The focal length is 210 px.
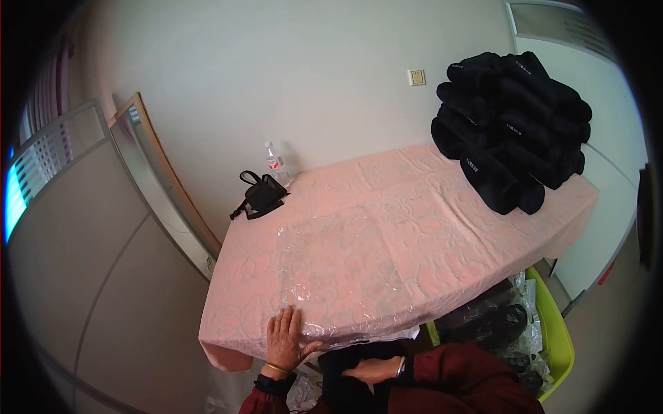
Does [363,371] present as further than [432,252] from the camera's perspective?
No

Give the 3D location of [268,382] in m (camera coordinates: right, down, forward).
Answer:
(-0.124, 0.332, 0.314)

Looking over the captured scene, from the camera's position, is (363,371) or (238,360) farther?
(238,360)

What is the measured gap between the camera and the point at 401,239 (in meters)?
0.564

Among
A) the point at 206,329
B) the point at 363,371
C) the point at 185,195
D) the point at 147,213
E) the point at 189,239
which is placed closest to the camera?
the point at 363,371

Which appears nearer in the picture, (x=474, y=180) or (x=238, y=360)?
(x=238, y=360)

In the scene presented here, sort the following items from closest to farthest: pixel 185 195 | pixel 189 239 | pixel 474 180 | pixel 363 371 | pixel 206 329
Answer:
pixel 363 371
pixel 206 329
pixel 474 180
pixel 185 195
pixel 189 239

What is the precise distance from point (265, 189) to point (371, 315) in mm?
703

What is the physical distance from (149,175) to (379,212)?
1.282 metres

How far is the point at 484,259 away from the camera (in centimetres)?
42.8

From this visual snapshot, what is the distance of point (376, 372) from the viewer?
381 mm

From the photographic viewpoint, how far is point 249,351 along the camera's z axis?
1.609ft

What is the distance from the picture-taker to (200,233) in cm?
110.5

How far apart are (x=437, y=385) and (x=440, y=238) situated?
38.1cm

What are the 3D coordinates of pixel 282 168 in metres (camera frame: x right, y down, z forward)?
(-0.216, -0.216, 0.921)

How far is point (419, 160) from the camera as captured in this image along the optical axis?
0.863m

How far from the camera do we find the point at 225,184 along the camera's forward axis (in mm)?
1579

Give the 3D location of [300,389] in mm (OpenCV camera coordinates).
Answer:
(-154, 883, 804)

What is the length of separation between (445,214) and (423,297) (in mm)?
290

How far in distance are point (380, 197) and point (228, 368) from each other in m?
0.789

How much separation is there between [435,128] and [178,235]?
1819 millimetres

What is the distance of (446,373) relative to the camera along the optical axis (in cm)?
28.3

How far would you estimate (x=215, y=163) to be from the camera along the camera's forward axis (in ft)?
5.017
